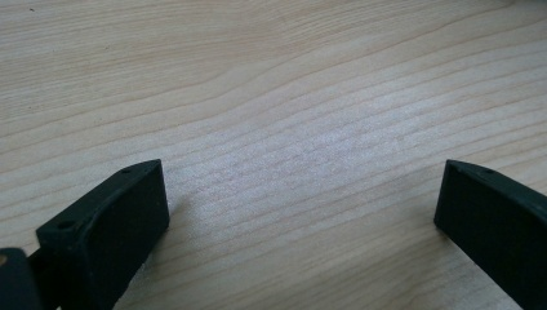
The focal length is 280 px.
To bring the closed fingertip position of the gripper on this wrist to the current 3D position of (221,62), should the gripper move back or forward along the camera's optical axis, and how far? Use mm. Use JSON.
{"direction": "forward", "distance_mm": 19}

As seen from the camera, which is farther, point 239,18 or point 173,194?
point 239,18

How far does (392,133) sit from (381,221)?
38 mm

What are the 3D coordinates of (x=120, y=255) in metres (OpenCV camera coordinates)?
(-0.036, 0.023, 0.065)

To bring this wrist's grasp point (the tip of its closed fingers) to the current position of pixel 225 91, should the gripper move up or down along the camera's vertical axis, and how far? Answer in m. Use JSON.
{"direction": "up", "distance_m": 0.036}

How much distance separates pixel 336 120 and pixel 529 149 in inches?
3.15

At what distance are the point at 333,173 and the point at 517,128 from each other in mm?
83

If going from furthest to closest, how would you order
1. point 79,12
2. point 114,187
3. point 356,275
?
point 79,12 → point 356,275 → point 114,187

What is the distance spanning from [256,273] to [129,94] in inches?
3.68

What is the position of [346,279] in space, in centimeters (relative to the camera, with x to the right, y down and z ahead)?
(2.5, 4.2, 9.4)

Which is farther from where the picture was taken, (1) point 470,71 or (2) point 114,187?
(1) point 470,71

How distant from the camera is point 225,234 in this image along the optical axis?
0.328ft

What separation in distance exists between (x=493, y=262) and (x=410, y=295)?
3.4cm

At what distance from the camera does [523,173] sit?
0.110 metres

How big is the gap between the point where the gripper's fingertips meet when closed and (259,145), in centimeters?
1.9

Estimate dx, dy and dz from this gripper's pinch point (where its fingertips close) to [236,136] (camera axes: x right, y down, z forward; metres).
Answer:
(-0.025, -0.015, 0.003)

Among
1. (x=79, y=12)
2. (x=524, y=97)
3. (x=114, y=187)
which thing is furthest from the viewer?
(x=79, y=12)

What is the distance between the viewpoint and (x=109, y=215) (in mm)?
61

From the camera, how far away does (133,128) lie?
4.62 inches

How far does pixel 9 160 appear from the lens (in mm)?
111

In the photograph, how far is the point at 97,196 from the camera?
0.212 feet

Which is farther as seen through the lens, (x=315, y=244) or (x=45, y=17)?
(x=45, y=17)

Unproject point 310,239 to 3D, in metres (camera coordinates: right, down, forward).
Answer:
(0.013, 0.030, 0.099)

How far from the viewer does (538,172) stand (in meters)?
0.110

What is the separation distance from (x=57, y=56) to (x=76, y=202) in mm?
109

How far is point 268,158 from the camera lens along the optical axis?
0.112 meters

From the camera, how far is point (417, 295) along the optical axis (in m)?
0.092
